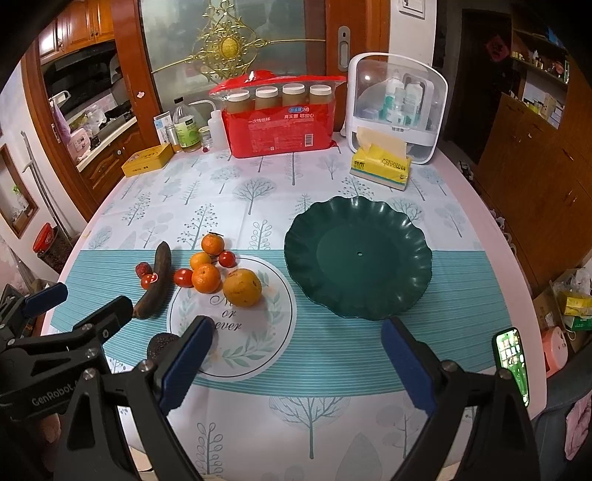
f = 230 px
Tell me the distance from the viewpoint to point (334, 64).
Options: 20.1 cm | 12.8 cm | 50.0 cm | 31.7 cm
50.0 cm
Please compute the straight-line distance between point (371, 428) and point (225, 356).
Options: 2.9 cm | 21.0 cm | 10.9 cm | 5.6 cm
21.0 cm
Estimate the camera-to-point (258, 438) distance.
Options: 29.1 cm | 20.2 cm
20.2 cm
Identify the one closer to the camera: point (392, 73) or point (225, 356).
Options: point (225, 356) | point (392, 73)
point (225, 356)
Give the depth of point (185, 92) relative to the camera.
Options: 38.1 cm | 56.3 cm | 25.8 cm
56.3 cm
